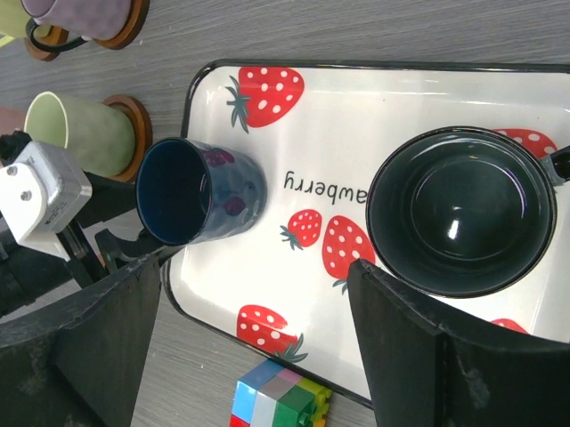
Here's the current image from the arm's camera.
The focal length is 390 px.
Query: How far are you from the multicoloured block toy? Measure from the fingertips. (in mm)
Result: About 196 millimeters straight-line.
Query: How far is the grey cup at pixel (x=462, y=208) from me, looking through this camera in mm?
Result: It's roughly 264 millimeters from the lens.
Query: sideways offset the grey cup vs gripper
(in mm)
Result: 142 millimeters to the right, approximately.
